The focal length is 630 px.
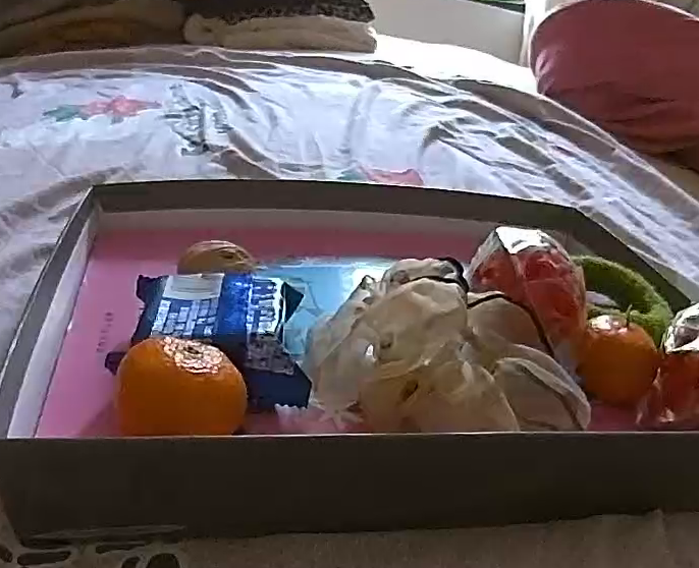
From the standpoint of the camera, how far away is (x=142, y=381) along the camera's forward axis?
171mm

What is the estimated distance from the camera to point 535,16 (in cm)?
279.0

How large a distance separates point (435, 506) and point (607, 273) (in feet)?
0.686

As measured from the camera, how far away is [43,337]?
21.2cm

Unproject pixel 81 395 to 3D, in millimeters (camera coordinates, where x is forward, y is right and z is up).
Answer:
(205, -94, -37)

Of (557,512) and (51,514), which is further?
(557,512)

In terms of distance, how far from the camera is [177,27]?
1.193 metres

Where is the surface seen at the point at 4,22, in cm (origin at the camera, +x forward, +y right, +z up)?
(108.0, -63.8, 58.7)

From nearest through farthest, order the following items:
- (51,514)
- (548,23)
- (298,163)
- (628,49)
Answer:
1. (51,514)
2. (298,163)
3. (628,49)
4. (548,23)

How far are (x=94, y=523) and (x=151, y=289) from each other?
10.4 cm

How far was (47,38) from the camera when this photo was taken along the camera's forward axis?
111.2 centimetres

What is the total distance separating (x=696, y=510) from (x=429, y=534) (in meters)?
0.116

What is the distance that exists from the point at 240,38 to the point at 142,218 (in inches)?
36.78

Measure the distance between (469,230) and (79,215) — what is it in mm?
226

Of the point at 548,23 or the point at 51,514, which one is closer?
the point at 51,514

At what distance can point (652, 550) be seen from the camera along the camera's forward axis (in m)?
0.179

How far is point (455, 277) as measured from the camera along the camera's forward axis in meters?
0.214

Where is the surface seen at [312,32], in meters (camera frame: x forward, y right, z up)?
(1.213, -0.048, 0.518)

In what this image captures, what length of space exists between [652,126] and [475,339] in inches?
30.70

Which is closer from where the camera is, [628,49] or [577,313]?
[577,313]

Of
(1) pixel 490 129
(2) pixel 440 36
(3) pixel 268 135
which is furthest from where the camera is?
(2) pixel 440 36

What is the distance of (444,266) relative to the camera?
0.220 m

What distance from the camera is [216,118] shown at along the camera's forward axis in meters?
0.570
